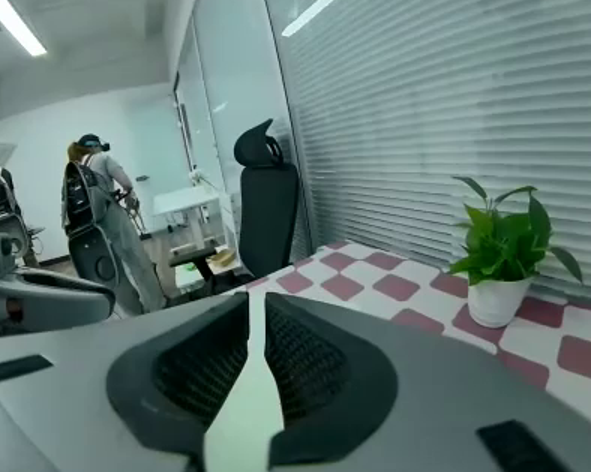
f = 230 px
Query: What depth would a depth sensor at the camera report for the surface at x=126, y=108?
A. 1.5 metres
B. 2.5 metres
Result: B
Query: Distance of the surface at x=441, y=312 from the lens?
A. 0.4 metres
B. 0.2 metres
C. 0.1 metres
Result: A
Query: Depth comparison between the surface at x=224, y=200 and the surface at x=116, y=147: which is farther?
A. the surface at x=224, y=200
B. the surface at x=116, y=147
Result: B
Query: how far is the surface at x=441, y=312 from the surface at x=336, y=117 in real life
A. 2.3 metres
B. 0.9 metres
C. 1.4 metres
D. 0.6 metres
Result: D
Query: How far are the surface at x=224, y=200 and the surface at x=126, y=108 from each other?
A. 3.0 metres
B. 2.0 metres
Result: A
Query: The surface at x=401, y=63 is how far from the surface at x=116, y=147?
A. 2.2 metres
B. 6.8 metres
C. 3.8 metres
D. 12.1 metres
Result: C
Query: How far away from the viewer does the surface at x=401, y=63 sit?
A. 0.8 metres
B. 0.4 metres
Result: B
